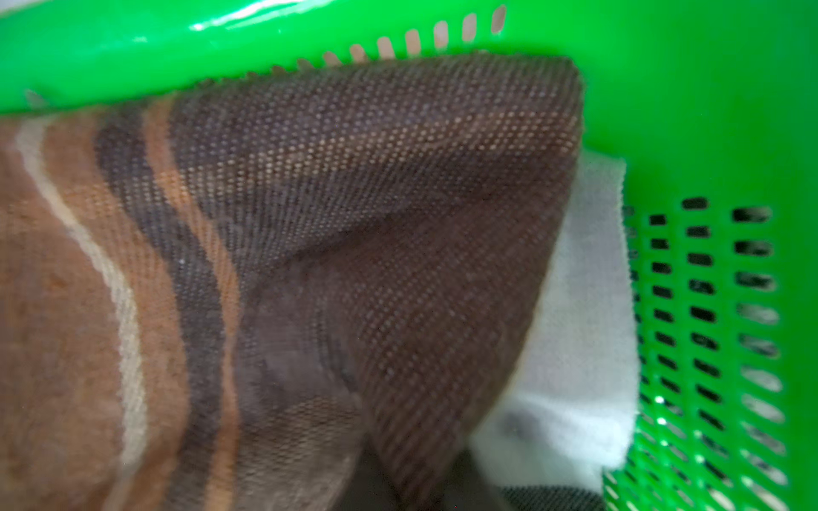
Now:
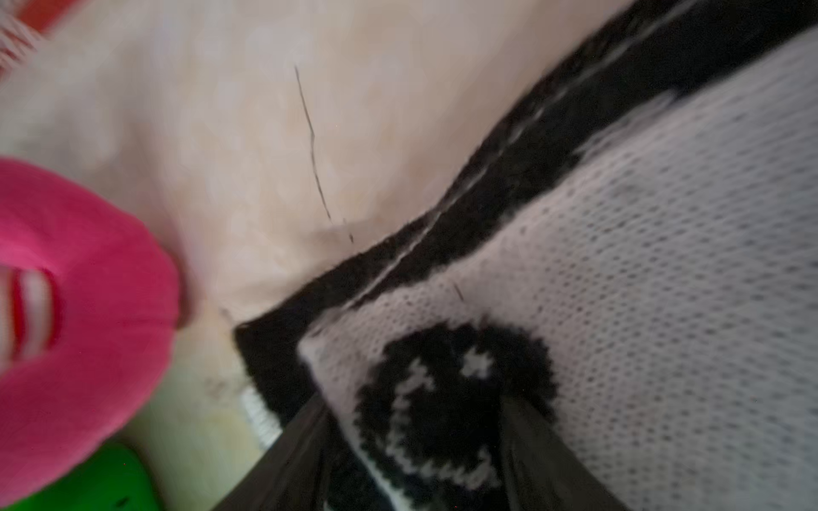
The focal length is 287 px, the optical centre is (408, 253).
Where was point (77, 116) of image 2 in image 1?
out of view
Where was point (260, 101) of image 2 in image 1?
out of view
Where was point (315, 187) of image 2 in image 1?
out of view
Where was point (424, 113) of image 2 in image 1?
out of view
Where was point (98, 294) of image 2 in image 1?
out of view
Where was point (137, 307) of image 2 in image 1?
out of view
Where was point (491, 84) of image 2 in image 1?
out of view
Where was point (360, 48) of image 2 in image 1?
out of view
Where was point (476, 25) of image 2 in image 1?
out of view
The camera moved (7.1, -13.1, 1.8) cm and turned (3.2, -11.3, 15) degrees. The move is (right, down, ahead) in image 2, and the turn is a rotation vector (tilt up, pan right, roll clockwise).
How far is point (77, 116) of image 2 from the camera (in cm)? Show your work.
Match in image 1: out of view, so can't triangulate
Depth by eye ≈ 19.0 cm
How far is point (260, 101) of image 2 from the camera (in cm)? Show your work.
Match in image 1: out of view, so can't triangulate
Depth by eye ≈ 14.4 cm
